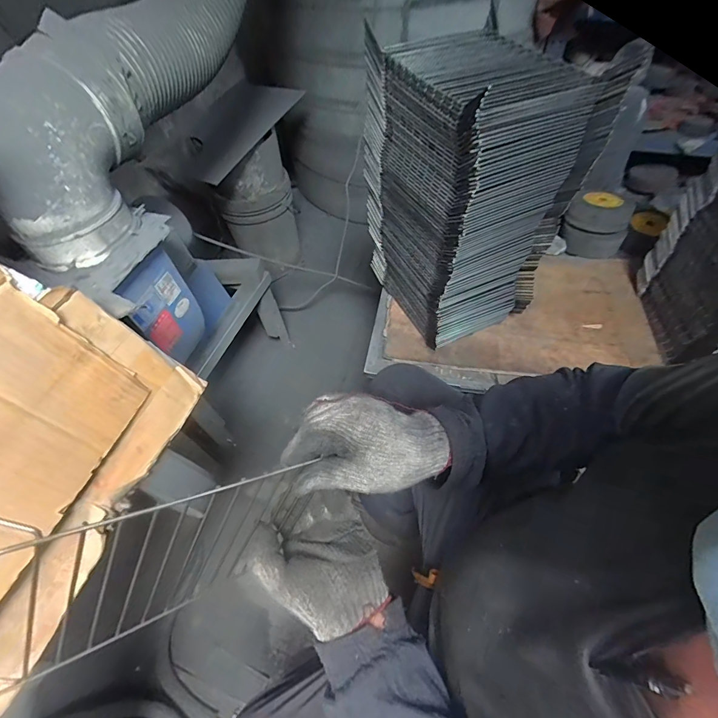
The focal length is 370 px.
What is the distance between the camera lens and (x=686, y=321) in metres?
0.707

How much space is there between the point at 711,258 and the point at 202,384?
87.0cm

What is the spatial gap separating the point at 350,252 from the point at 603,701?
120.8 cm

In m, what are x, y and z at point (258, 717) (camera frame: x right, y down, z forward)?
(-0.127, 0.455, 0.470)

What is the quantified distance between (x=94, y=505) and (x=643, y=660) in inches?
18.52

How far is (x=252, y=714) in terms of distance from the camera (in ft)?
1.568

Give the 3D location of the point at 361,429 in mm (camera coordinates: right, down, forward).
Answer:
(2, 62, 326)

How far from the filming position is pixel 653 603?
0.220m

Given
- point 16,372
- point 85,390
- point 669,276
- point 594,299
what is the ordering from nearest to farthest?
point 16,372, point 85,390, point 669,276, point 594,299

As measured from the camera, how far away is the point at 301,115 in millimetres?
1550

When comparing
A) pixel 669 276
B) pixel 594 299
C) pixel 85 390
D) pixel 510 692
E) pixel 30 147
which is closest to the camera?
pixel 510 692

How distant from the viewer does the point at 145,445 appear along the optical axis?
1.428 feet

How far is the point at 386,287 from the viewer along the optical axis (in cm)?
89.9

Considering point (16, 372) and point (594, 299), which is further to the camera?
point (594, 299)

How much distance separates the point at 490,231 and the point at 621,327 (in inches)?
18.07

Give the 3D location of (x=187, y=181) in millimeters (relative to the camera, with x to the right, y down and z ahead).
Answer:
(-629, -649, 1354)

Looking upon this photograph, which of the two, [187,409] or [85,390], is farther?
[187,409]

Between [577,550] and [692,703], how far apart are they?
113 millimetres

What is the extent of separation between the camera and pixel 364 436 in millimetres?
325

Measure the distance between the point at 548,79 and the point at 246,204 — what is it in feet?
3.584

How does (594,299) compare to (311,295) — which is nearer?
(594,299)

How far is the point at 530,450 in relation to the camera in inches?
16.18

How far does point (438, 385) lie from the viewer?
0.676 metres
